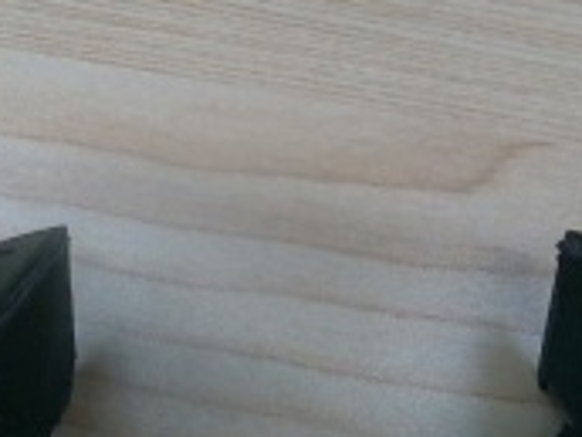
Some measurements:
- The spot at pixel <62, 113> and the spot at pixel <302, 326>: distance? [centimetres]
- 5.7 centimeters.
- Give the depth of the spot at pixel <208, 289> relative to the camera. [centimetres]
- 11.2 centimeters.
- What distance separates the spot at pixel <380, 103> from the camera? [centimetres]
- 13.4 centimeters.
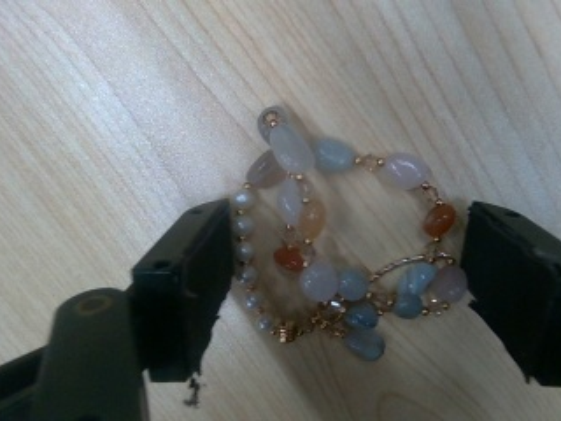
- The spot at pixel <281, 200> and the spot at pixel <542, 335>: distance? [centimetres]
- 6.6 centimeters.
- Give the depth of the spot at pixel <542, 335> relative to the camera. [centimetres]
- 6.2 centimeters.
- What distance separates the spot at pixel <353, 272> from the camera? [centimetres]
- 10.4 centimeters.
